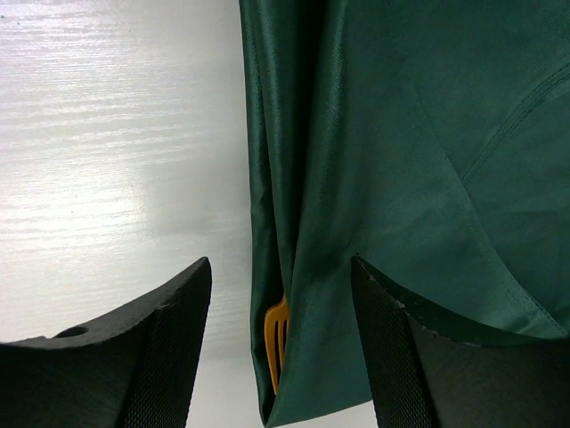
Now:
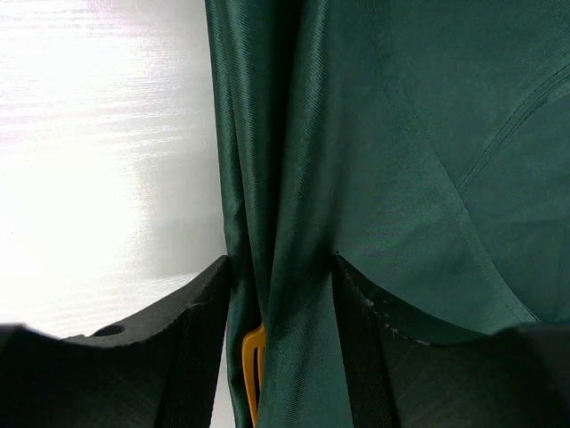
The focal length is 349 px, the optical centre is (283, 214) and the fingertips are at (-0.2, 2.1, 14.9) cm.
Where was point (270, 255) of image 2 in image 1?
[294, 235]
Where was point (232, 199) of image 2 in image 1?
[258, 184]
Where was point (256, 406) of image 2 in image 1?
[278, 376]
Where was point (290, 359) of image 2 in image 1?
[312, 333]
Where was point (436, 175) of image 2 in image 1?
[442, 166]
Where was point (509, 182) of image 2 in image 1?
[510, 174]
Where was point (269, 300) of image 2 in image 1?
[293, 275]
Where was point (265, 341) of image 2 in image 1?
[288, 315]
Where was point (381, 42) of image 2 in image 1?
[396, 47]
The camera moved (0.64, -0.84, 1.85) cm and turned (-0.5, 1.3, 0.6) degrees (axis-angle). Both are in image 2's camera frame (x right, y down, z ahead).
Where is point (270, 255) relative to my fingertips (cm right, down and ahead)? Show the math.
In image 1: (294, 235)
Lens distortion: small
Without the rotation = (294, 235) rotated by (0.5, -1.3, -0.6) degrees = (286, 232)
Disparity in y = 232 − 255 = -23 px
Pixels from centre = 232 − 214 = 18 px
Depth = (focal length × move down − pixels from centre × move ahead) / disparity = (349 × (-0.84) − 18 × 1.85) / (-23) = (-293.16 − 33.3) / (-23) = -326.46 / (-23) = 14.2 cm
Right of the camera = (x − centre x) × depth / focal length = (270 − 283) × 14.2 / 349 = -0.5 cm
Down from the camera = (y − centre y) × depth / focal length = (255 − 214) × 14.2 / 349 = 1.7 cm
From the fingertips = (right, down, depth) − fingertips = (-0.5, 1.7, 14.2) − (-0.2, 2.1, 14.9) = (-0.3, -0.4, -0.7) cm
Between the fingers? yes
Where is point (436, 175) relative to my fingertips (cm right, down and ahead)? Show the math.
In image 1: (442, 166)
Lens distortion: small
Without the rotation = (442, 166) rotated by (0.5, -1.3, -0.6) degrees = (432, 162)
Disparity in y = 162 − 175 = -13 px
Pixels from centre = 162 − 214 = -52 px
Depth = (focal length × move down − pixels from centre × move ahead) / disparity = (349 × (-0.84) − (-52) × 1.85) / (-13) = (-293.16 − (-96.2)) / (-13) = -196.96 / (-13) = 15.2 cm
Right of the camera = (x − centre x) × depth / focal length = (436 − 283) × 15.2 / 349 = 6.7 cm
Down from the camera = (y − centre y) × depth / focal length = (175 − 214) × 15.2 / 349 = -1.7 cm
From the fingertips = (right, down, depth) − fingertips = (6.7, -1.7, 15.2) − (-0.2, 2.1, 14.9) = (6.9, -3.8, 0.3) cm
Between the fingers? no
